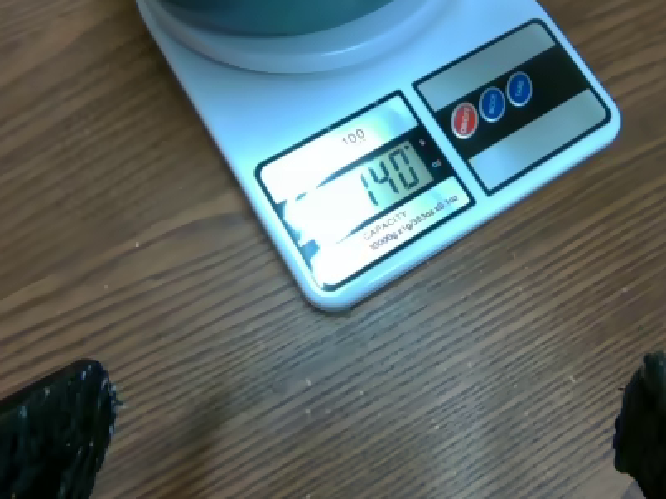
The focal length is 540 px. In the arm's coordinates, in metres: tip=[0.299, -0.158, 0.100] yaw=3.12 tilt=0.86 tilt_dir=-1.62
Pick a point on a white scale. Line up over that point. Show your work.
White scale: at (398, 120)
Where the gripper would land: (364, 412)
Error right in the image ~ 0.012 m
Error up in the image ~ 0.108 m
Image right, in the arm's axes = (cos(yaw), sin(yaw)) = (cos(3.12), sin(3.12)) = (-1.000, 0.022)
Image up, in the arm's axes = (-sin(yaw), cos(yaw)) = (-0.022, -1.000)
Move = error right * image right + error up * image up = 0.012 * (-1.000, 0.022) + 0.108 * (-0.022, -1.000) = (-0.014, -0.108) m
Target = tip + move = (0.299, -0.158) + (-0.014, -0.108) = (0.285, -0.266) m
Distance to move = sqrt((-0.014)**2 + (-0.108)**2) = 0.109 m
Lined up before the move (within 0.02 m)? 0.109 >= 0.02, so no
